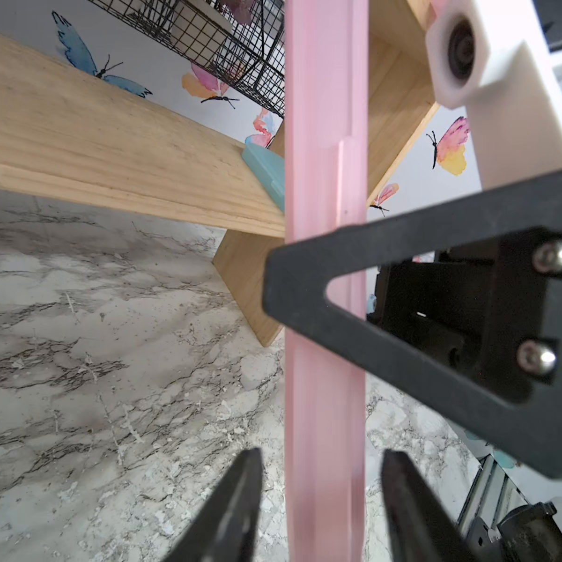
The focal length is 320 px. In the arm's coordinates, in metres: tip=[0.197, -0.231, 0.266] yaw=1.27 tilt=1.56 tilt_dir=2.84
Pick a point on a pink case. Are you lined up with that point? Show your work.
Pink case: pixel (328, 24)
Where the gripper would land if it went straight down: (321, 465)
Error right in the image ≈ -0.058 m, after correcting for the viewing angle (in raw pixels, the point is right of the landing spot)
Error up in the image ≈ 0.036 m
Image right, in the arm's axes = (cos(yaw), sin(yaw)) = (cos(1.27), sin(1.27)) = (0.296, 0.955)
Image up, in the arm's axes = (-sin(yaw), cos(yaw)) = (-0.955, 0.296)
Move = error right · image right + error up · image up = -0.058 · (0.296, 0.955) + 0.036 · (-0.955, 0.296) = (-0.052, -0.045) m
Goal = tip + move = (0.197, -0.231) + (-0.052, -0.045) = (0.145, -0.276) m
Length of the move = √((-0.052)² + (-0.045)²) = 0.069 m
Lined up (within 0.02 m)? 0.069 ≥ 0.02, so no
